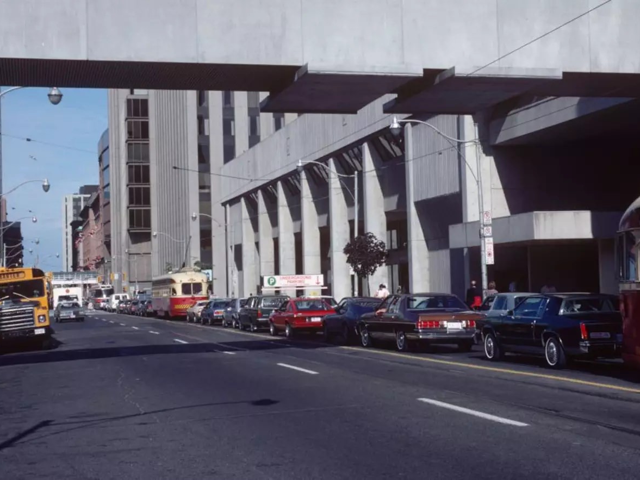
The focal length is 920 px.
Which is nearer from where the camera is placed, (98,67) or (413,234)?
(98,67)

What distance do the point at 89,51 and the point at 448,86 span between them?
7.57 m

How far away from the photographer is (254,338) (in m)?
33.9

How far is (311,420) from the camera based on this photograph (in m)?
11.6

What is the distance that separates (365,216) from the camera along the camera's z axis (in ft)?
172

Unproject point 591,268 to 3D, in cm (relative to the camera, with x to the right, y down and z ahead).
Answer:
(1193, 124, 4016)

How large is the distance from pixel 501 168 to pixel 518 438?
31.8 metres

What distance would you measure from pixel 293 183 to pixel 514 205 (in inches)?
1232

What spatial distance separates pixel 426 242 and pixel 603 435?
37.1 meters

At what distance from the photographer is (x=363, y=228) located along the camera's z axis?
58142 millimetres

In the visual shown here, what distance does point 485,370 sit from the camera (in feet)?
58.2

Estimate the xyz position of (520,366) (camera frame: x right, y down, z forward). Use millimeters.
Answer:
(4072, 2578, 18622)

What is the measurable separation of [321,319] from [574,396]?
1918 cm

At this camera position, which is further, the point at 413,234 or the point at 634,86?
the point at 413,234

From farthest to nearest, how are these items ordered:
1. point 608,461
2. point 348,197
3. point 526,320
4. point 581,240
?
point 348,197 > point 581,240 > point 526,320 > point 608,461

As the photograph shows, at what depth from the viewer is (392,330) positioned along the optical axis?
2406 cm

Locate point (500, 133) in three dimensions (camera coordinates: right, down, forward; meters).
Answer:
(7.75, -4.55, 39.31)

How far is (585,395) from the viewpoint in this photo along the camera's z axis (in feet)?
43.7

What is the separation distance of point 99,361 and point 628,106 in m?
19.3

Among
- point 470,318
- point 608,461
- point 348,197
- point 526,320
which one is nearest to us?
point 608,461

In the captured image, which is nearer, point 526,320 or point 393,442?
point 393,442

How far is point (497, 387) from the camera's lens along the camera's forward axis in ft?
48.0

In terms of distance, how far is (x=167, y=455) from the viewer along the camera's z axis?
31.3ft
